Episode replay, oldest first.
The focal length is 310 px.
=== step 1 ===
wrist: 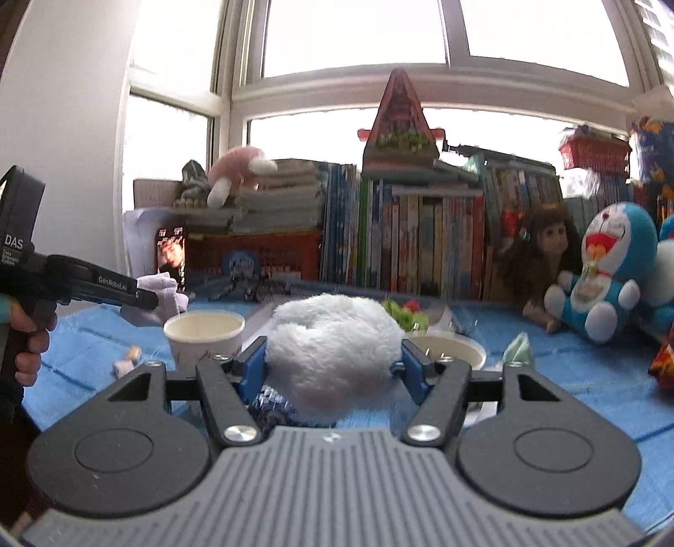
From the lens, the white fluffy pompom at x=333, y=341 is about 4.7 inches away.
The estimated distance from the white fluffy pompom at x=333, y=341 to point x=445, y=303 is 21.5 inches.
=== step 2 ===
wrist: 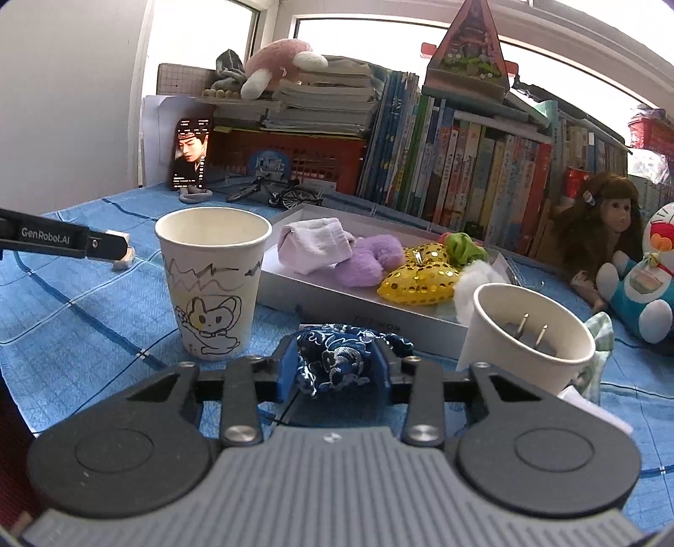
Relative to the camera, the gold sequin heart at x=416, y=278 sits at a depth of 11.4 inches.
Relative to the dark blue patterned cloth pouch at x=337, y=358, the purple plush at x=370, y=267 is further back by 6.5 inches.
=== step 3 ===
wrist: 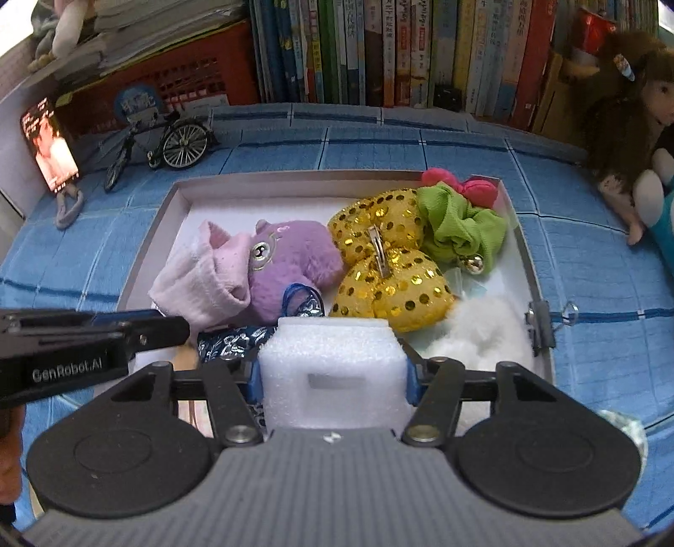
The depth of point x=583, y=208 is 10.3 inches.
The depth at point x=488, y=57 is 11.8 inches.
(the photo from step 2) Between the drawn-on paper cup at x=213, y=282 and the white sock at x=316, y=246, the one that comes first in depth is the drawn-on paper cup.
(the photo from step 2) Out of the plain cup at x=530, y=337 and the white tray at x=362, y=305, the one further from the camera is the white tray.
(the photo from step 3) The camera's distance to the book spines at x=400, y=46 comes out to 12.3 inches.
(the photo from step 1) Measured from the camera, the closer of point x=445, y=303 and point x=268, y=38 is point x=445, y=303.
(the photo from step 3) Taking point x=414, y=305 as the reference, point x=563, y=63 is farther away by 2.7 inches.
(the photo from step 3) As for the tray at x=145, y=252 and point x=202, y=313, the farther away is the tray at x=145, y=252.
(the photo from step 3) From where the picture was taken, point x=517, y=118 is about 13.5 inches away.
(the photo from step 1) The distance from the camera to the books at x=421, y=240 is 27.1 inches.
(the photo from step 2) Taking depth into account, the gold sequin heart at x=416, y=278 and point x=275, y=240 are 7.3 inches apart.
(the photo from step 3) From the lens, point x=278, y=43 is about 11.7 inches away.
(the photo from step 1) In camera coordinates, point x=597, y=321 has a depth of 12.6 inches.
